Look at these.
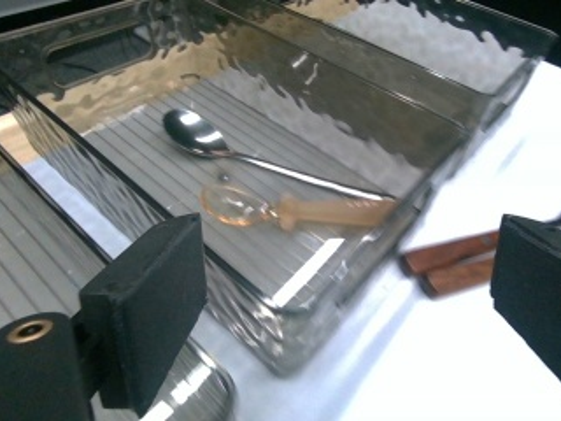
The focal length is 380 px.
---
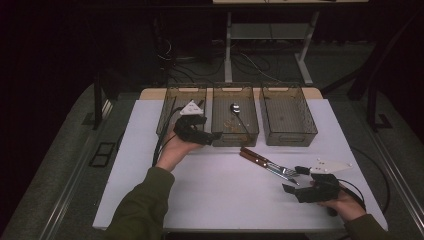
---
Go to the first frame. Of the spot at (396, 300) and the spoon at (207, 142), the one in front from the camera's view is the spot at (396, 300).
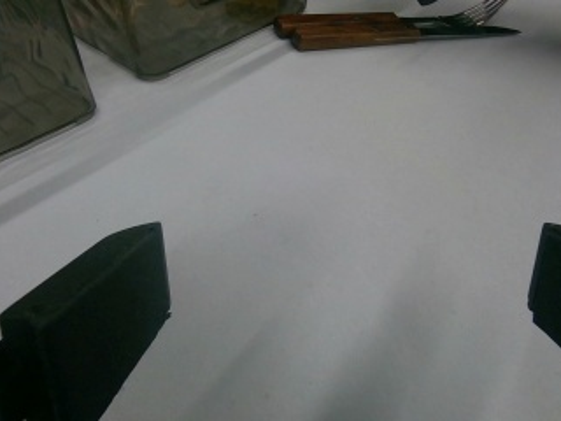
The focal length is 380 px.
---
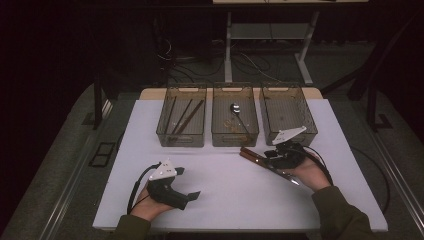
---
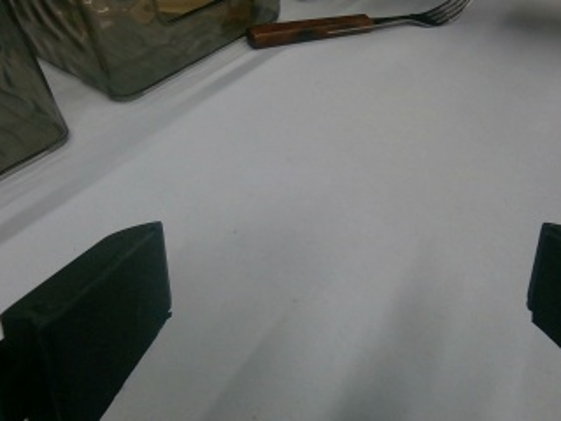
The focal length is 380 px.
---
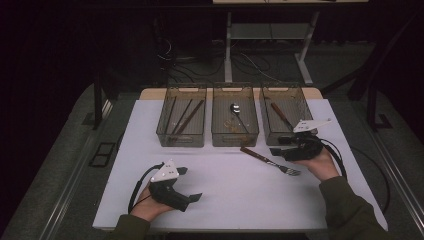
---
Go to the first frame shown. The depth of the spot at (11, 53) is 257 millimeters.
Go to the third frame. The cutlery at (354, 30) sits 261 millimeters from the camera.
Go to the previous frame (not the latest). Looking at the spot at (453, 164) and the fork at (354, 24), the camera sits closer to the spot at (453, 164).
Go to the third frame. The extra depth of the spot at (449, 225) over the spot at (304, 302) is 29 millimeters.
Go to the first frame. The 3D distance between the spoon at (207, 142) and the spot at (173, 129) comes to 29 millimeters.
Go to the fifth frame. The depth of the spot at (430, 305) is 146 millimeters.
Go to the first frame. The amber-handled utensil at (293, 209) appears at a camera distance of 260 millimeters.
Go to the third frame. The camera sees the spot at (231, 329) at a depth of 135 millimeters.
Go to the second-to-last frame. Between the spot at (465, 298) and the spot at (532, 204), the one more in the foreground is the spot at (465, 298).
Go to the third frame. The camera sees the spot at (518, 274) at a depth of 157 millimeters.
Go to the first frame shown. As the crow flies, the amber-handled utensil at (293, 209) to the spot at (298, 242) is 26 millimeters.
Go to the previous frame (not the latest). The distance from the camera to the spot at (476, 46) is 288 millimeters.
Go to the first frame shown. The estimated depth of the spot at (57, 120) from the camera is 197 millimeters.
